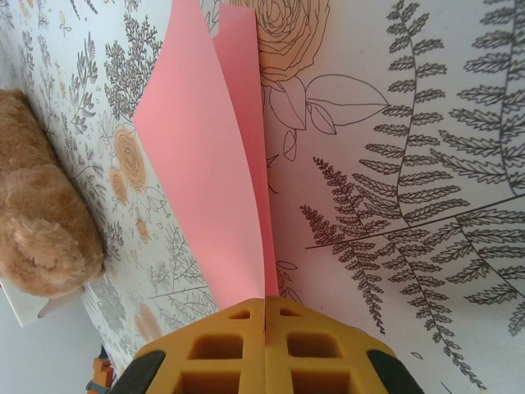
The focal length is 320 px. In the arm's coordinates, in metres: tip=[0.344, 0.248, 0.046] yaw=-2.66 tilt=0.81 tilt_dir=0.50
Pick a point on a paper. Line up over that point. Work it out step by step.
Paper: pixel (186, 122)
Going straight down, the gripper lands at: (330, 266)
Offset right in the image ≈ -0.076 m
Offset up in the image ≈ 0.038 m
Image right, in the arm's axes = (cos(yaw), sin(yaw)) = (cos(-2.66), sin(-2.66)) = (-0.886, -0.463)
Image up, in the arm's axes = (-sin(yaw), cos(yaw)) = (0.463, -0.886)
Move = offset right × image right + offset up × image up = -0.076 × (-0.886, -0.463) + 0.038 × (0.463, -0.886) = (0.085, 0.002) m
Goal = tip + move = (0.344, 0.248) + (0.085, 0.002) = (0.429, 0.250) m
Length of the move = √(0.085² + 0.002²) = 0.085 m
Already lined up (within 0.02 m)? 0.085 ≥ 0.02, so no
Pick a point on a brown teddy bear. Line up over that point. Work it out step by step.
Brown teddy bear: pixel (52, 254)
Going straight down, the gripper lands at: (330, 266)
Offset right in the image ≈ -0.214 m
Offset up in the image ≈ -0.082 m (measured in the arm's xy plane; from this camera angle, the point appears above the landing spot)
Image right, in the arm's axes = (cos(yaw), sin(yaw)) = (cos(-2.66), sin(-2.66)) = (-0.886, -0.463)
Image up, in the arm's axes = (-sin(yaw), cos(yaw)) = (0.463, -0.886)
Move = offset right × image right + offset up × image up = -0.214 × (-0.886, -0.463) + (-0.082) × (0.463, -0.886) = (0.152, 0.172) m
Goal = tip + move = (0.344, 0.248) + (0.152, 0.172) = (0.496, 0.420) m
Length of the move = √(0.152² + 0.172²) = 0.230 m
Already lined up (within 0.02 m)? 0.230 ≥ 0.02, so no
